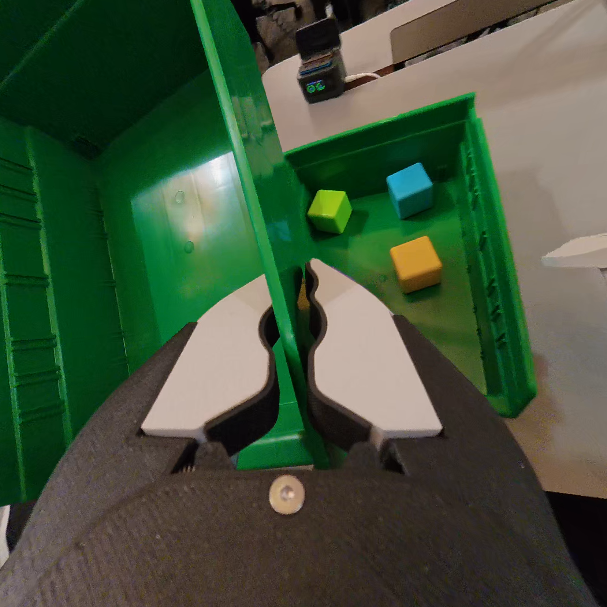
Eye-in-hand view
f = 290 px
1. Would you say the grey table located at x=550, y=170 sits under 800 mm away from the camera? Yes or no?
Yes.
2. Which is more close to camera, the blue cube located at x=409, y=189 or the display located at x=319, y=60?
blue cube
3. Compute the depth of point x=302, y=15 in camera coordinates. [millimeters] Leave out the unit.
2013
4. In this photo, does the lime cube located at x=330, y=210 lie less than 900 mm from the point the shot was taken from? Yes or no?
Yes.
5. How far from the camera would you say the yellow cube located at x=416, y=264 is? [millimeters] Leave out the unit.
306
6. Okay, point x=291, y=444 versus point x=152, y=329: which one's closer to the camera?
point x=291, y=444
7. Of point x=499, y=371 and the empty green bin located at x=55, y=208, is the latter farther from the camera? Yes or no?
No.
8. From the viewpoint of this shot, is point x=36, y=149 under 340 mm away? Yes or no?
Yes.
